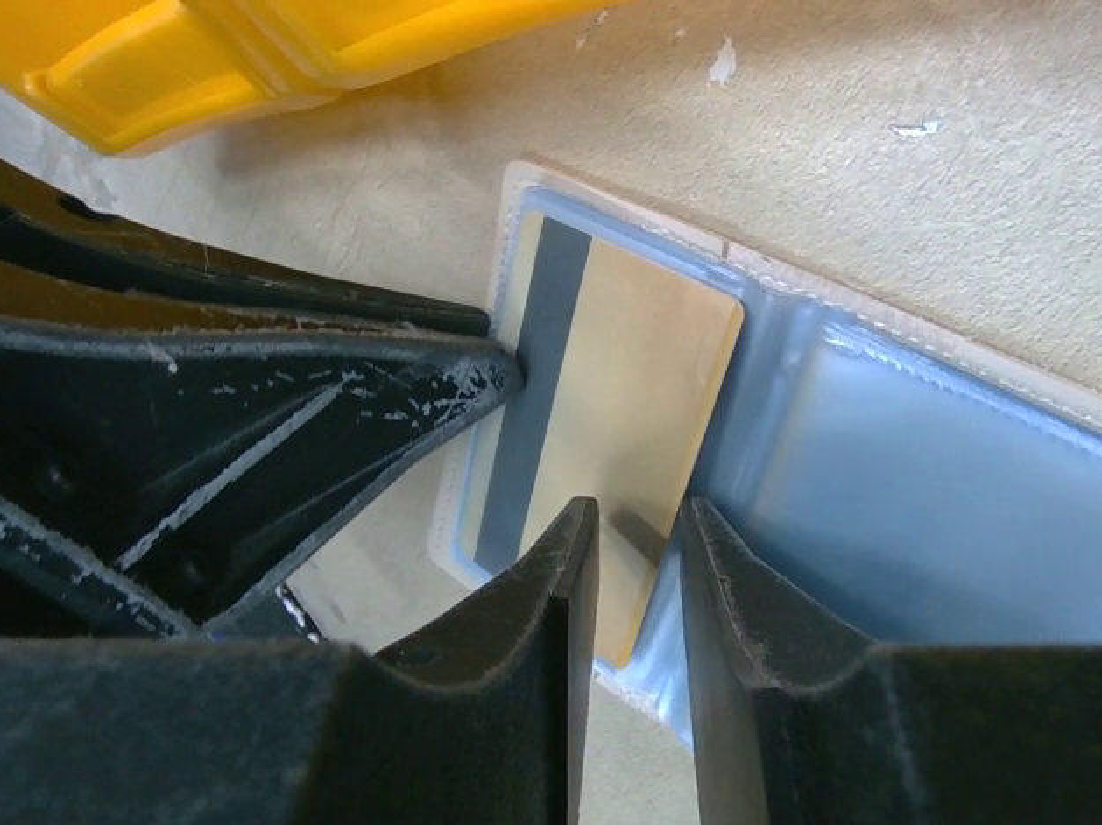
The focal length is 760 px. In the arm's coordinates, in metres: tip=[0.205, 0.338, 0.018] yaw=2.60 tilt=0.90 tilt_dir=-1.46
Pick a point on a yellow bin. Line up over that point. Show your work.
Yellow bin: at (144, 70)
Going straight down, the gripper lands at: (661, 501)
Gap right in the picture ≈ -0.124 m
Gap up in the picture ≈ 0.092 m
Picture right, in the arm's axes = (cos(yaw), sin(yaw)) = (cos(2.60), sin(2.60)) = (-0.857, 0.516)
Picture up, in the arm's axes = (-sin(yaw), cos(yaw)) = (-0.516, -0.857)
Move = gap right × picture right + gap up × picture up = -0.124 × (-0.857, 0.516) + 0.092 × (-0.516, -0.857) = (0.059, -0.143) m
New position = tip + move = (0.205, 0.338) + (0.059, -0.143) = (0.264, 0.195) m
Distance to move = √(0.059² + (-0.143)²) = 0.155 m
Lined up before moving (within 0.02 m)? 0.155 ≥ 0.02, so no
